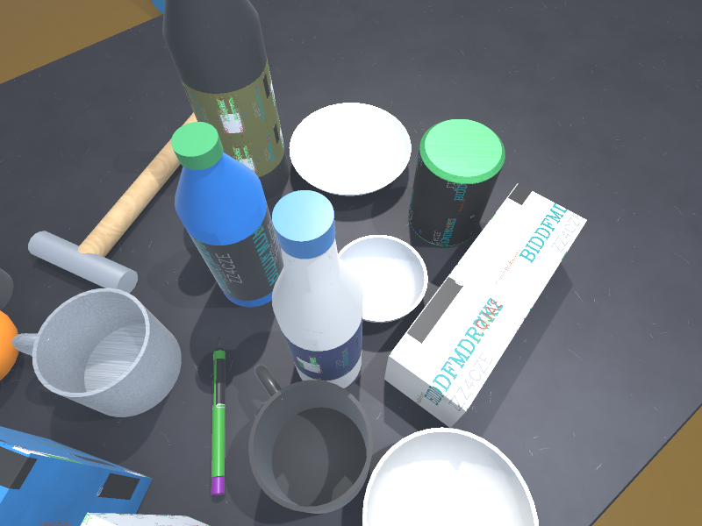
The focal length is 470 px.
From the bottle located at (226, 216), how far is the hammer located at (109, 230)?
Answer: approx 21.0 cm
in the picture how much farther away the point at (612, 95) is than the hammer located at (109, 230)
Answer: I'd say 11.6 cm.
Camera distance of the bottle located at (226, 216)?
Answer: Roughly 33.2 cm from the viewpoint.
The box located at (482, 304) — depth?
Answer: It's roughly 37.7 cm from the lens.
Work out how far the point at (299, 243) is from the camera's viewpoint.
Answer: About 22.1 cm from the camera.
Taking depth into account, what's the distance between the point at (294, 379) and the box located at (482, 304)?
Answer: Roughly 17.7 cm.
Quick one: the point at (293, 5) or the point at (686, 185), which is farther out from the camera?
Answer: I'd go with the point at (293, 5).
Distance of the point at (294, 379) from the lens?
Answer: 42.0 cm from the camera.
